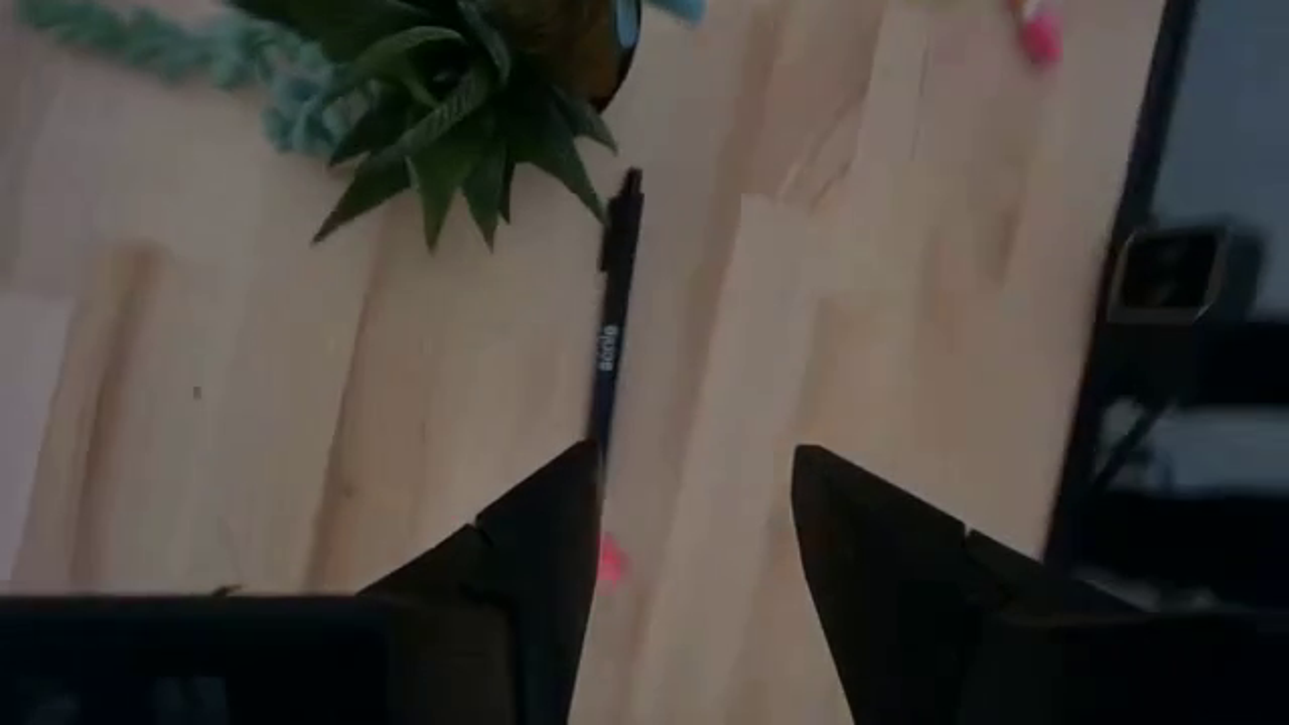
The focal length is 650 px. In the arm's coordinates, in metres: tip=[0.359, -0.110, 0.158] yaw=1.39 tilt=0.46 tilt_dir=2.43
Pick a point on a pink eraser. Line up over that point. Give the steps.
Pink eraser: at (1040, 33)
Going straight down, the gripper lands at: (578, 431)
Gap right in the picture ≈ 0.218 m
Gap up in the picture ≈ 0.187 m
Picture right, in the arm's axes = (cos(yaw), sin(yaw)) = (cos(1.39), sin(1.39)) = (0.180, 0.984)
Picture up, in the arm's axes = (-sin(yaw), cos(yaw)) = (-0.984, 0.180)
Move = gap right · picture right + gap up · picture up = 0.218 · (0.180, 0.984) + 0.187 · (-0.984, 0.180) = (-0.145, 0.248) m
Target = tip + move = (0.359, -0.110) + (-0.145, 0.248) = (0.214, 0.138) m
Distance to move = √((-0.145)² + 0.248²) = 0.287 m
Already lined up (within 0.02 m)? 0.287 ≥ 0.02, so no
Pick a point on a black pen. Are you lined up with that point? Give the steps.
Black pen: at (619, 242)
Going straight down, the gripper lands at: (578, 431)
Gap right in the picture ≈ 0.016 m
Gap up in the picture ≈ 0.078 m
Picture right, in the arm's axes = (cos(yaw), sin(yaw)) = (cos(1.39), sin(1.39)) = (0.180, 0.984)
Picture up, in the arm's axes = (-sin(yaw), cos(yaw)) = (-0.984, 0.180)
Move = gap right · picture right + gap up · picture up = 0.016 · (0.180, 0.984) + 0.078 · (-0.984, 0.180) = (-0.074, 0.030) m
Target = tip + move = (0.359, -0.110) + (-0.074, 0.030) = (0.285, -0.080) m
Distance to move = √((-0.074)² + 0.030²) = 0.080 m
Lined up (within 0.02 m)? 0.080 ≥ 0.02, so no
